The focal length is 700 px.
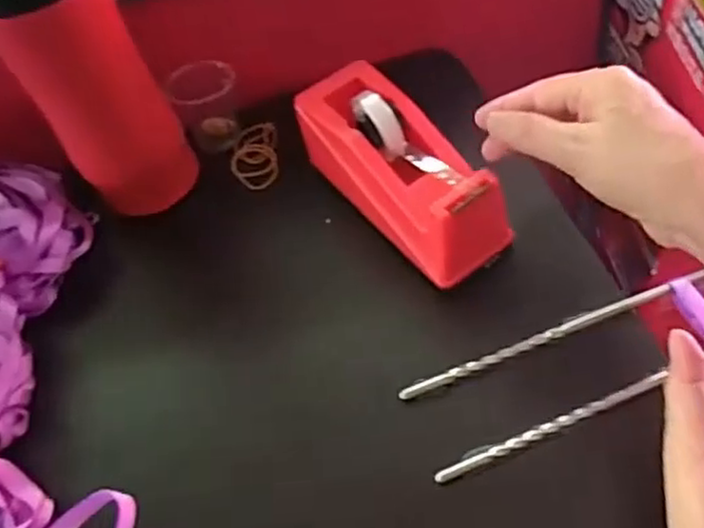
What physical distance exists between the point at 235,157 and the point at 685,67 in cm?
33.2

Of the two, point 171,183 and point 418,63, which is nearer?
point 171,183

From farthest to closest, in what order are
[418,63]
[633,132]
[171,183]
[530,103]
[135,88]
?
1. [418,63]
2. [171,183]
3. [135,88]
4. [530,103]
5. [633,132]

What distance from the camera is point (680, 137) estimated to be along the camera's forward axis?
0.955ft

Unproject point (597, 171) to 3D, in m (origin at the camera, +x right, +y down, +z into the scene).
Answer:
(0.115, -0.043, 0.316)

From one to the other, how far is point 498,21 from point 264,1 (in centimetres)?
19.8

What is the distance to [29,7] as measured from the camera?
0.383 m

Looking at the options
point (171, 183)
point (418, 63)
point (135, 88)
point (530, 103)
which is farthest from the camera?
point (418, 63)

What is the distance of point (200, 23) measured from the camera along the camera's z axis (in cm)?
49.8

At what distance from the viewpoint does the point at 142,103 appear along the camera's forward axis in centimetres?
45.5

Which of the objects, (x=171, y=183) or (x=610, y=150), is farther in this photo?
(x=171, y=183)

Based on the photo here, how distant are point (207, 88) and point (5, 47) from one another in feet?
0.471

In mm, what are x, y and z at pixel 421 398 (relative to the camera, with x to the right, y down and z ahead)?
(40, 75, 396)

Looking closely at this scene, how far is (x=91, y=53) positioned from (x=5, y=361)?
184mm

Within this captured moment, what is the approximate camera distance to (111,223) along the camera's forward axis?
52.1 cm

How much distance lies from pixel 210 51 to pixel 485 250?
0.252 m

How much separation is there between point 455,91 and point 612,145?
26.5 centimetres

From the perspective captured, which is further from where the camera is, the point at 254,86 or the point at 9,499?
the point at 254,86

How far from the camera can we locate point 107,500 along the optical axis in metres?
0.374

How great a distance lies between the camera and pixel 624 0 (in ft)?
1.837

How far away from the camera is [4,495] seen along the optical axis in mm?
390

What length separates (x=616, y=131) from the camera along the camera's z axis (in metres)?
0.304

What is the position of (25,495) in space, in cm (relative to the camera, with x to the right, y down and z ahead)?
(-16.7, 11.9, 39.1)
